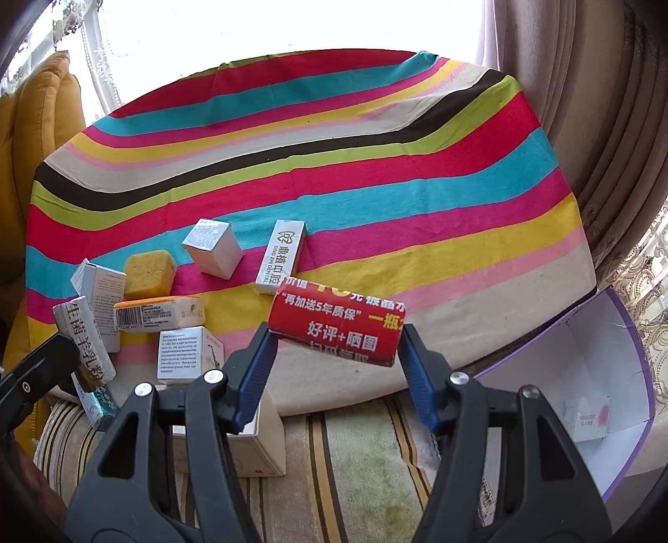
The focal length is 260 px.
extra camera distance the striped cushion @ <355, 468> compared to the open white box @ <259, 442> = 2 centimetres
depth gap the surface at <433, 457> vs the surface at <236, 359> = 6 centimetres
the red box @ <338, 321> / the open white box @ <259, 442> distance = 9 centimetres
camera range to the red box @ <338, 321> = 9 centimetres
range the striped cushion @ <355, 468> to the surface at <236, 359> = 12 centimetres
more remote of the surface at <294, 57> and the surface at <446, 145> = The surface at <294, 57>
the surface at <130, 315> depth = 15 centimetres
